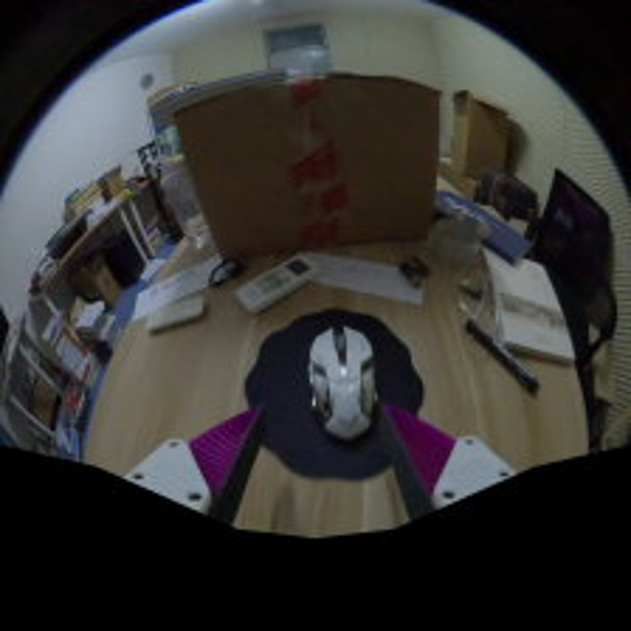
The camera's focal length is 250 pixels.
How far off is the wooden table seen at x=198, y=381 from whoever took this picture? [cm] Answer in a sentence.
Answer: In camera coordinates, the wooden table seen at x=198, y=381 has a depth of 28.7 cm.
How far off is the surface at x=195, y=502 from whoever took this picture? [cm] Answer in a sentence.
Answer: In camera coordinates, the surface at x=195, y=502 has a depth of 5.6 cm.
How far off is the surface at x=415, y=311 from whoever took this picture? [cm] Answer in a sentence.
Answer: In camera coordinates, the surface at x=415, y=311 has a depth of 32.9 cm.
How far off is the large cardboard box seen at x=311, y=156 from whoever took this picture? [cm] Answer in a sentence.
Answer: In camera coordinates, the large cardboard box seen at x=311, y=156 has a depth of 31.2 cm.
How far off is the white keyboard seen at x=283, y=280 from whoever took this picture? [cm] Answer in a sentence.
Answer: In camera coordinates, the white keyboard seen at x=283, y=280 has a depth of 37.4 cm.
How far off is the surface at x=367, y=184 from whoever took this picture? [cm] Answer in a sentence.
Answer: In camera coordinates, the surface at x=367, y=184 has a depth of 35.3 cm.
